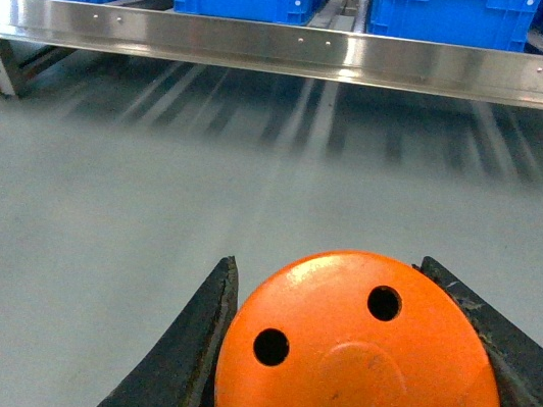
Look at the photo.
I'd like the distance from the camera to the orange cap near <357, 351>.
approx. 3 inches
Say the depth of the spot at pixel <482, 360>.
approx. 3 inches
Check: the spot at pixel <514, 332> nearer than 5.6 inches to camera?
yes
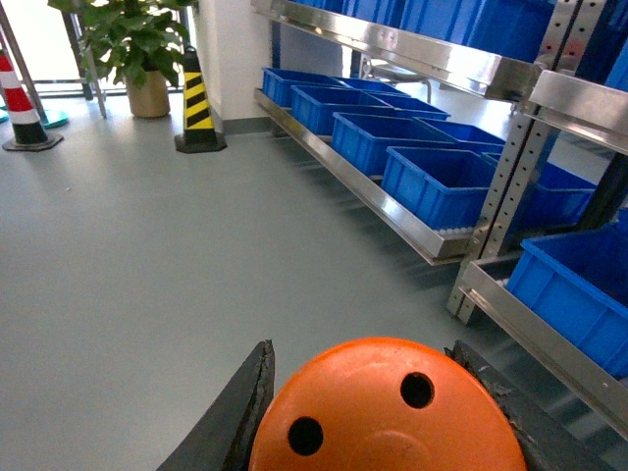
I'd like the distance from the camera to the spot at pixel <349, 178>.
approx. 69 inches
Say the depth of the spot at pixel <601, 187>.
approx. 60 inches
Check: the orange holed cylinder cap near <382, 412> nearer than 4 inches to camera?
yes
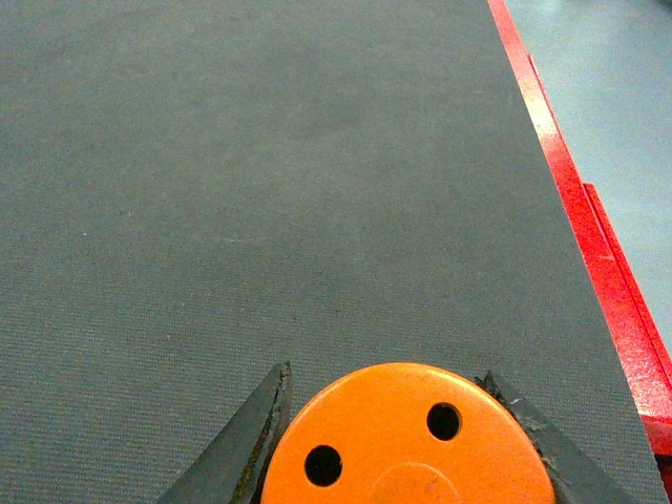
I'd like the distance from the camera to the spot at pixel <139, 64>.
approx. 19 inches
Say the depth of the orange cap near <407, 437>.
approx. 3 inches
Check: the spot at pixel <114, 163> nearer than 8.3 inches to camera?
no
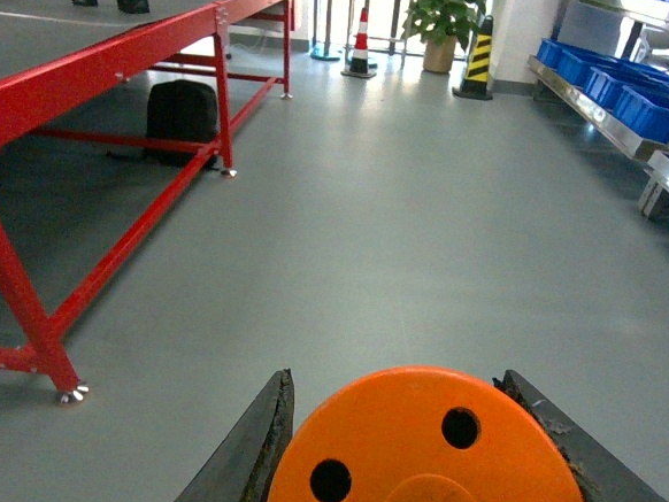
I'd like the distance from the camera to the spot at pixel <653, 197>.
approx. 92 inches
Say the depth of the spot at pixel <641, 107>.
approx. 92 inches
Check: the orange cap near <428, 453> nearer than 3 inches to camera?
yes
